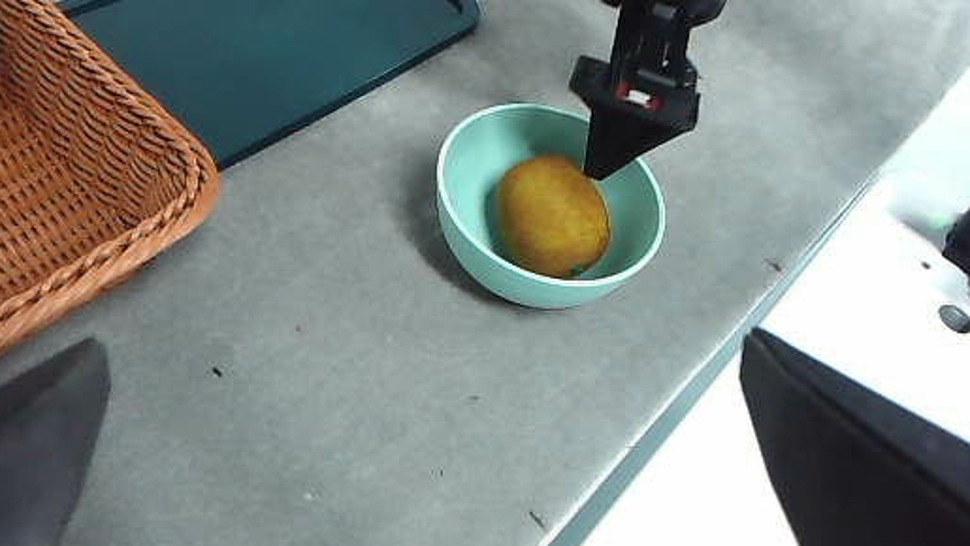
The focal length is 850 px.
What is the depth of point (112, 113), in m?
0.418
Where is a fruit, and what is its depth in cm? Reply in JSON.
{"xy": [554, 226], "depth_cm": 44.1}
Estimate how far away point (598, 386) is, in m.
0.429
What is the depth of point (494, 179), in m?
0.490
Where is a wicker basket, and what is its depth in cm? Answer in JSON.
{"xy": [23, 192], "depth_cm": 43.5}
